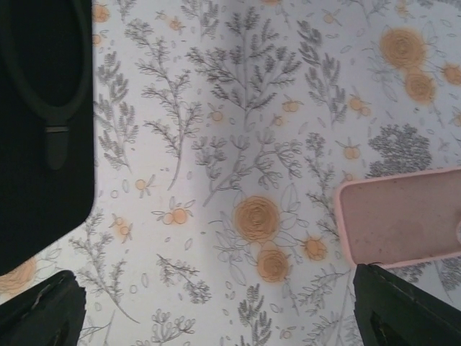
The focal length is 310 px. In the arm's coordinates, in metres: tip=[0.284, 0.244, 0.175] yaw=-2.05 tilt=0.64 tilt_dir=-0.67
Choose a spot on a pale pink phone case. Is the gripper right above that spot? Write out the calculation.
Pale pink phone case: pixel (422, 216)
Going straight down, the gripper lands at: (197, 253)
Gap right in the picture ≈ 0.199 m
Gap up in the picture ≈ 0.029 m
Picture right, in the arm's axes = (cos(yaw), sin(yaw)) = (cos(-2.05), sin(-2.05)) = (-0.461, -0.887)
Picture up, in the arm's axes = (-sin(yaw), cos(yaw)) = (0.887, -0.461)
Move = gap right × picture right + gap up × picture up = 0.199 × (-0.461, -0.887) + 0.029 × (0.887, -0.461) = (-0.066, -0.190) m
Target = tip + move = (0.284, 0.244) + (-0.066, -0.190) = (0.218, 0.054) m
Length of the move = √((-0.066)² + (-0.190)²) = 0.201 m
Lined up (within 0.02 m)? 0.201 ≥ 0.02, so no
